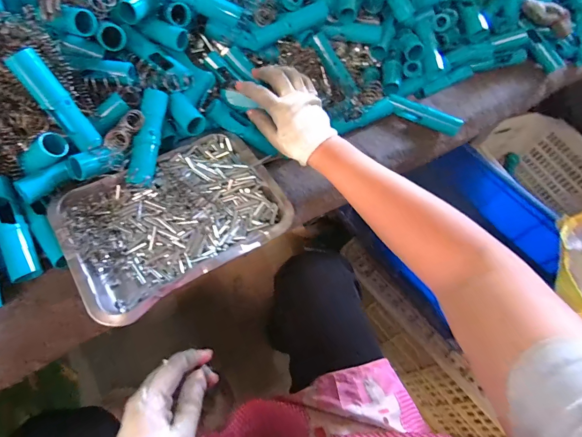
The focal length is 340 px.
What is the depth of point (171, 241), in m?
0.396
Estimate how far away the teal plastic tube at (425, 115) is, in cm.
56.1
